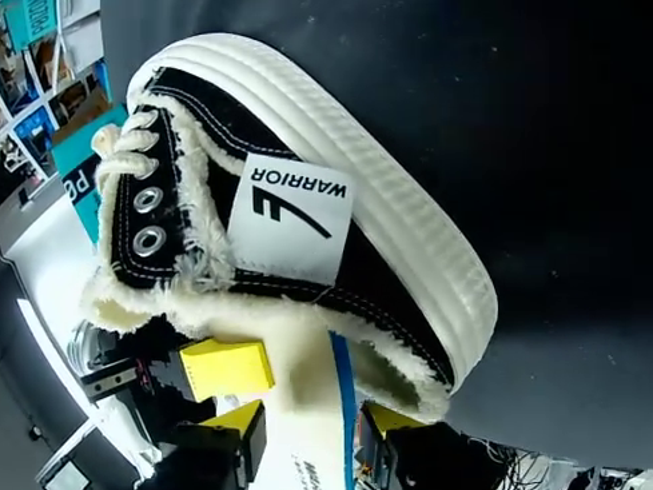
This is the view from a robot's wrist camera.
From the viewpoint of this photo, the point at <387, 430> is 7.2 centimetres away.
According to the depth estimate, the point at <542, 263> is 7.8 centimetres from the camera.
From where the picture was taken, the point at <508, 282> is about 9.3 centimetres away.
